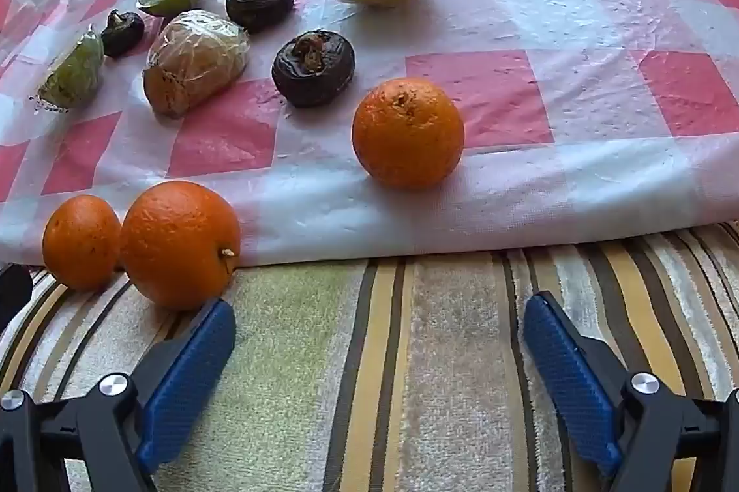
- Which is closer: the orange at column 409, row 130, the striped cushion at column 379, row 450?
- The striped cushion, I think.
